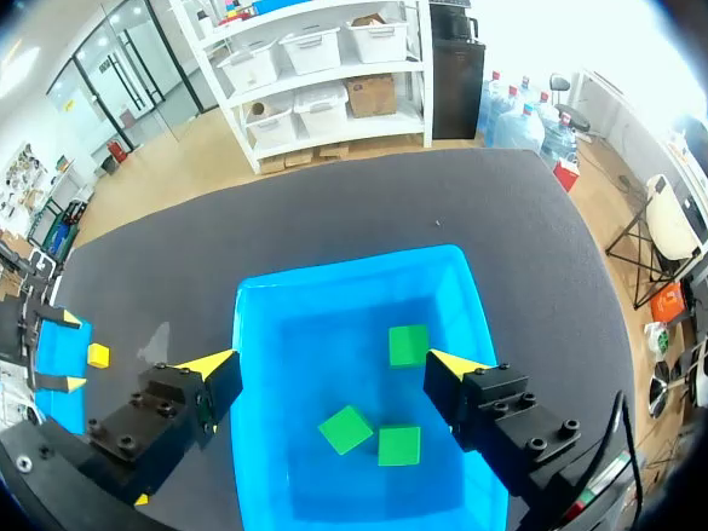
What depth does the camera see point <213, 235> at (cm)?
It's roughly 31.6 cm from the lens.
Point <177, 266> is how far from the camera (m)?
That's 0.300 m.
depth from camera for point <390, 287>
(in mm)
Close to 200 mm.
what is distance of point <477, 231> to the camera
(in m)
I'd say 0.256 m.
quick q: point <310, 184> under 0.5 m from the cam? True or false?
true
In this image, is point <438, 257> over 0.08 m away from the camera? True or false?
true
